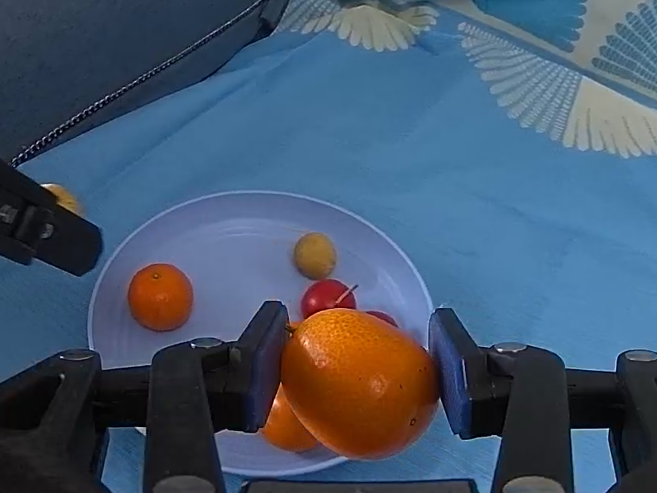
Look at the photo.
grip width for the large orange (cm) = 3
